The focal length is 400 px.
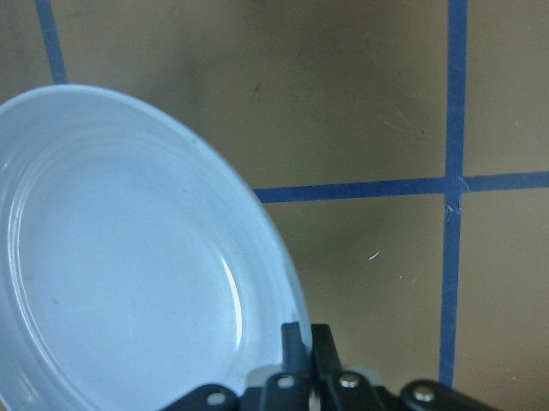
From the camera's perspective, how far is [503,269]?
253 mm

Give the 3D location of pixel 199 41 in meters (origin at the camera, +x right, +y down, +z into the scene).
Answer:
(-0.045, -0.097, 0.236)

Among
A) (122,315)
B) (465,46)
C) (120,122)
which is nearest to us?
(120,122)

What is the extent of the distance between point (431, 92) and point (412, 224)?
0.08 m

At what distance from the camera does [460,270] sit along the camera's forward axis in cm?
25.7

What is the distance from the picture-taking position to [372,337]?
0.911 ft

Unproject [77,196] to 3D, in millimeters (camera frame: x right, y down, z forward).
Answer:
(-86, -4, 172)

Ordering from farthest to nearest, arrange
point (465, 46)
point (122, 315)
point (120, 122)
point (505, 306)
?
point (505, 306)
point (465, 46)
point (122, 315)
point (120, 122)

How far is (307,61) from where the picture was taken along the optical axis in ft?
0.76

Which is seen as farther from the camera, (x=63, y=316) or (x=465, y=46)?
(x=465, y=46)

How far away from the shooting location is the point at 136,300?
179 mm

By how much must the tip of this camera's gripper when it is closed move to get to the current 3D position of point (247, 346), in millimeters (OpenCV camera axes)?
(-24, 3, 11)

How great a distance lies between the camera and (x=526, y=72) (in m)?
0.22

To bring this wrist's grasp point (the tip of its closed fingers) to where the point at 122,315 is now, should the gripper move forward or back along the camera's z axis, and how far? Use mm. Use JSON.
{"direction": "forward", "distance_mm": 23}

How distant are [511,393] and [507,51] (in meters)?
0.23

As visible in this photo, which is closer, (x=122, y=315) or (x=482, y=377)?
(x=122, y=315)

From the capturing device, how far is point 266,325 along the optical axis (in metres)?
0.17

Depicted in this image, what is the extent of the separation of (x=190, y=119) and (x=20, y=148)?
10.3 cm

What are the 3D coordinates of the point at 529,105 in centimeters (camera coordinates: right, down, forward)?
(14.3, -5.7, 22.5)

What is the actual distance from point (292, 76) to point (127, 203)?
0.12m

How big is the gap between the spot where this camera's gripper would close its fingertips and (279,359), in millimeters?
14

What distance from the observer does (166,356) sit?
0.18 metres

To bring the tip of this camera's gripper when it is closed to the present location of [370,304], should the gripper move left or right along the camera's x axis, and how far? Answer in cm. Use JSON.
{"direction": "right", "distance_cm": 5.2}

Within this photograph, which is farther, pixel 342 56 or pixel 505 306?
pixel 505 306

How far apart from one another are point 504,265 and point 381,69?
0.14 m

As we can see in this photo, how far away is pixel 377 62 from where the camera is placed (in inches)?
8.97

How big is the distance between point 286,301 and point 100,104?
0.342ft
